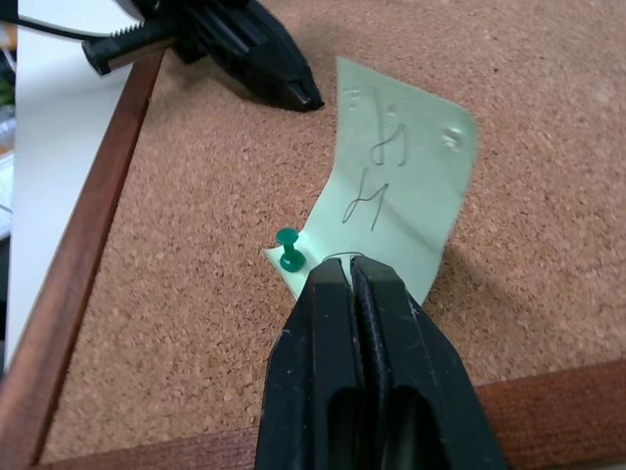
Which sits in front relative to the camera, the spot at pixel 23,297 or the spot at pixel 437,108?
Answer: spot at pixel 437,108
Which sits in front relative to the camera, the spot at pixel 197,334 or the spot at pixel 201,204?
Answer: spot at pixel 197,334
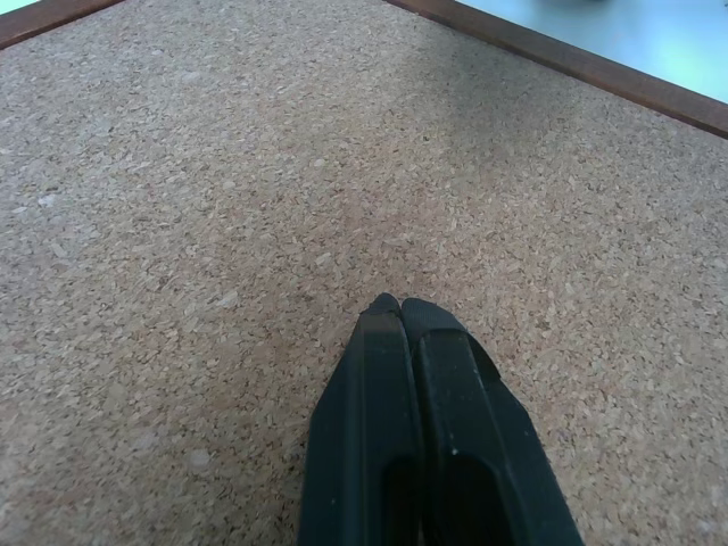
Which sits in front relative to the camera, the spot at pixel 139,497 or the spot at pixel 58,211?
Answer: spot at pixel 139,497
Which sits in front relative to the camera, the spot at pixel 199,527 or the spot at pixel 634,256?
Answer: spot at pixel 199,527
